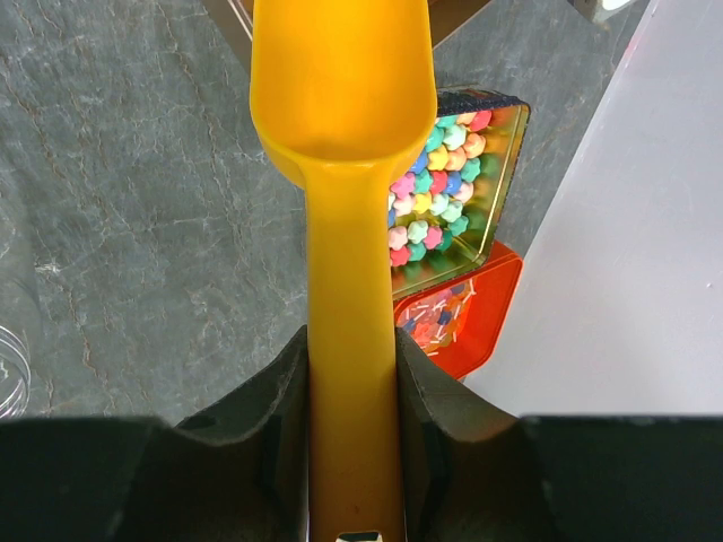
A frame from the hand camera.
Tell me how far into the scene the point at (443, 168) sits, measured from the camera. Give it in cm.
The camera is 40.2cm from the point at (443, 168).

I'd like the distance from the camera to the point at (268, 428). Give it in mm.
Somewhere near 69mm.

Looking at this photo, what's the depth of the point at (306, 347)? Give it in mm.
The point at (306, 347) sits about 122mm away.

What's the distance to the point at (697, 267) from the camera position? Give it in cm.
Estimated at 47.6cm.

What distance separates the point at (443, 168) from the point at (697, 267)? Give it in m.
Roughly 0.314m in a straight line.

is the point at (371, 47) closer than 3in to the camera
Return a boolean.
False

